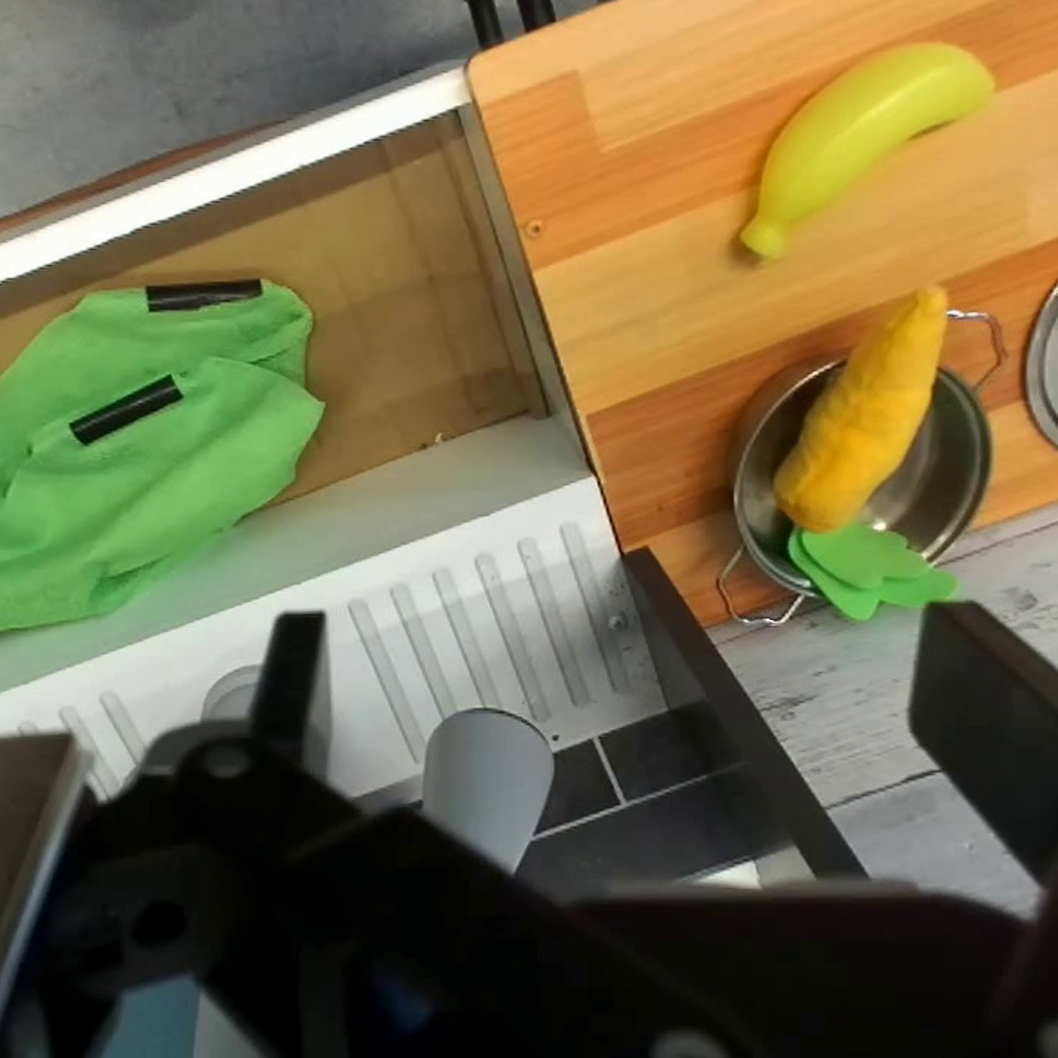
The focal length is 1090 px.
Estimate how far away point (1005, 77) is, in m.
0.362
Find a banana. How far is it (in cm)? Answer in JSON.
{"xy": [867, 133], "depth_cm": 35.1}
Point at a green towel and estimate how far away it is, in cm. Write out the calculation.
Pixel: (92, 496)
Endpoints: (12, 362), (157, 573)
Size in the image = √((157 - 12)² + (573 - 362)²) = 256 px
Physical size ≈ 11.1 cm
Depth = focal length × physical size / size in the image = 1090 × 11.1 / 256 = 47.3 cm
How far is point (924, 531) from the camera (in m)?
0.408
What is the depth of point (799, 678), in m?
0.402
